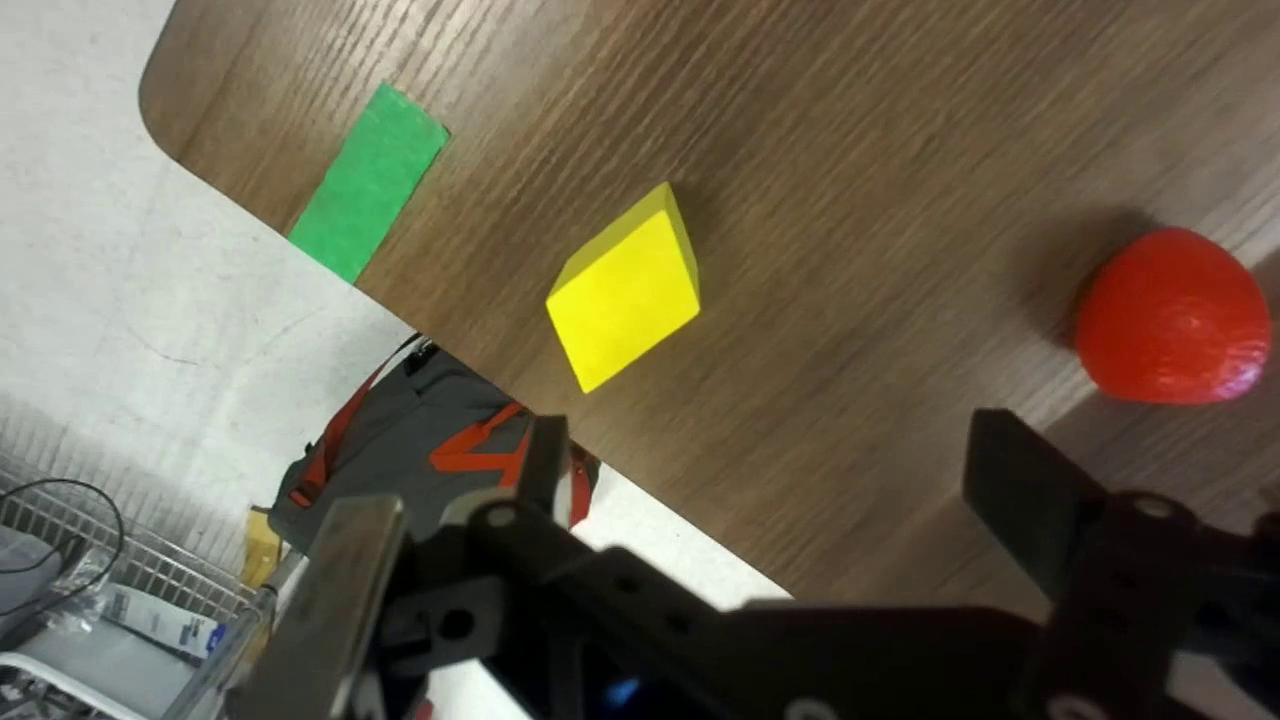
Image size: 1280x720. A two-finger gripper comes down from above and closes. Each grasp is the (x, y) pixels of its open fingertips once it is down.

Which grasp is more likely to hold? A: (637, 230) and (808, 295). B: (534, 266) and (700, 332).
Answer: B

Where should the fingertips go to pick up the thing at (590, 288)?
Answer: [[576, 206], [683, 338]]

